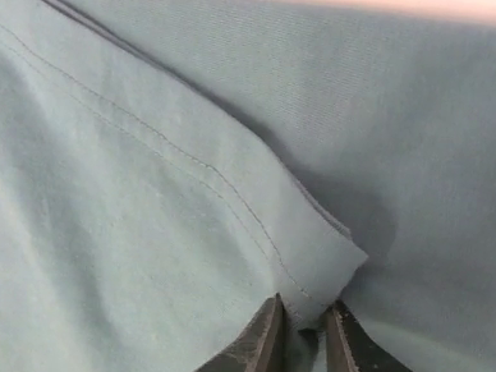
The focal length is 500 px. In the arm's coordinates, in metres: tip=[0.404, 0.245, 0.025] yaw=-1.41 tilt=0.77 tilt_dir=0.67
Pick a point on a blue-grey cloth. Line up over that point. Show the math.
Blue-grey cloth: at (143, 160)
Going straight down, the gripper lands at: (304, 311)
Error right in the image ~ -0.062 m
Error up in the image ~ 0.043 m
Image right, in the arm's axes = (cos(yaw), sin(yaw)) = (cos(-1.41), sin(-1.41)) = (0.160, -0.987)
Image up, in the arm's axes = (-sin(yaw), cos(yaw)) = (0.987, 0.160)
Move = error right * image right + error up * image up = -0.062 * (0.160, -0.987) + 0.043 * (0.987, 0.160) = (0.033, 0.068) m
Goal = tip + move = (0.404, 0.245) + (0.033, 0.068) = (0.437, 0.313) m
Distance to move = sqrt(0.033**2 + 0.068**2) = 0.076 m
Lined up already (within 0.02 m)? 0.076 >= 0.02, so no
